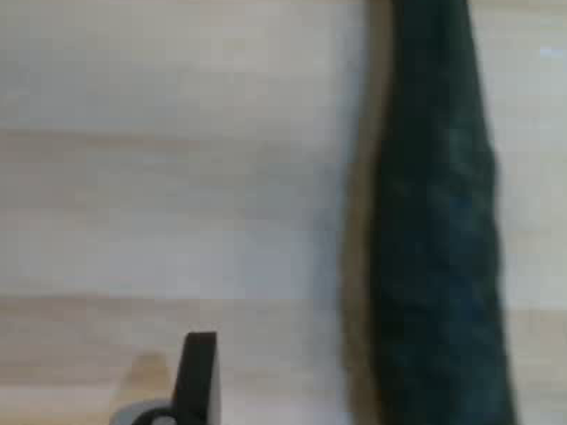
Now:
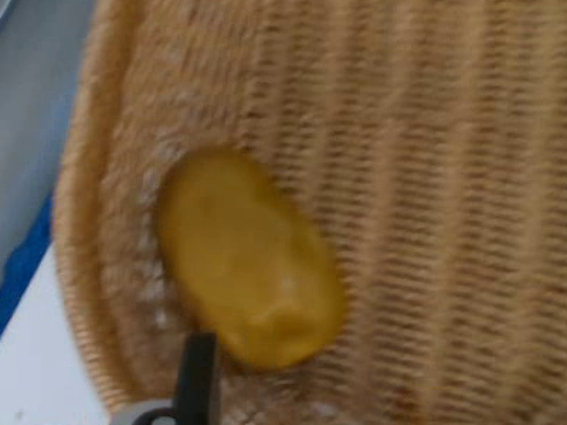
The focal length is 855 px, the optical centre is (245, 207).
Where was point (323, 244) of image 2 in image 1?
out of view
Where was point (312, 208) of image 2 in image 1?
out of view
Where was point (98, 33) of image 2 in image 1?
out of view
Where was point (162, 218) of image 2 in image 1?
out of view
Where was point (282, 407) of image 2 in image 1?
out of view
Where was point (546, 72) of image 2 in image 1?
out of view
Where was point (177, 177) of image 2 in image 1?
out of view
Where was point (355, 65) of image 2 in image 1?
out of view
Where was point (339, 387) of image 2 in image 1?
out of view
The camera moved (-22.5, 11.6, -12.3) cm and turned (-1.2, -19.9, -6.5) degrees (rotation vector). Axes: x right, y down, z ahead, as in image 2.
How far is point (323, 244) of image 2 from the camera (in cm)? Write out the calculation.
Match in image 1: out of view, so can't triangulate
Estimated depth ≈ 32.2 cm
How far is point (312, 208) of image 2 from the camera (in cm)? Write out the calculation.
Match in image 1: out of view, so can't triangulate
Estimated depth ≈ 36.9 cm
